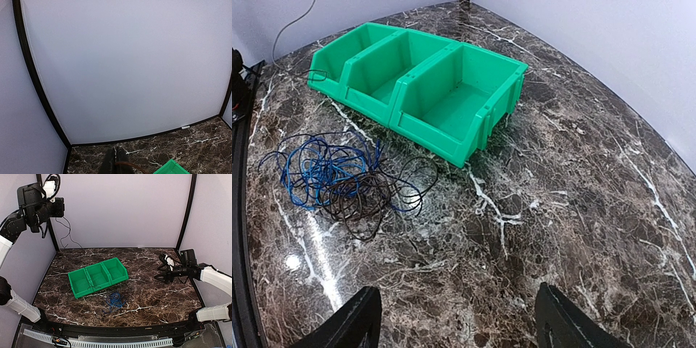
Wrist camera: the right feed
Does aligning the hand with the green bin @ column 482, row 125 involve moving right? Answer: Yep.
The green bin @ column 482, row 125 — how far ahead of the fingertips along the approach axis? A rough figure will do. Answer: ~22 centimetres.
